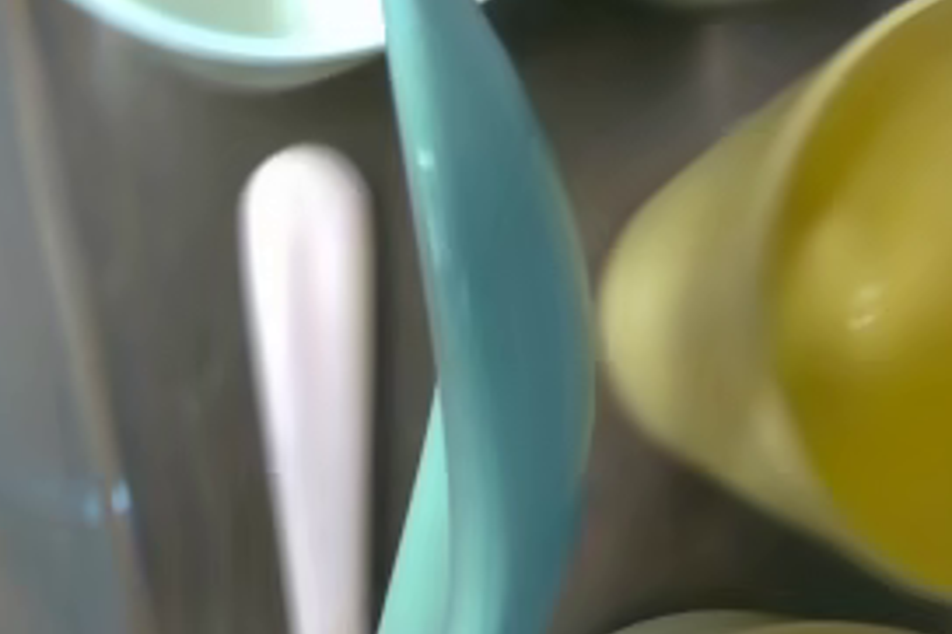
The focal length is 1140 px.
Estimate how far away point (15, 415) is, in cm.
21.1
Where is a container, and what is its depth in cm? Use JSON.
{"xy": [8, 162], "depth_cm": 20.6}
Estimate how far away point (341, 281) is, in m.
0.207
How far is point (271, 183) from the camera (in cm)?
20.5
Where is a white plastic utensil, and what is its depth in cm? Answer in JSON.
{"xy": [309, 278], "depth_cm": 20.6}
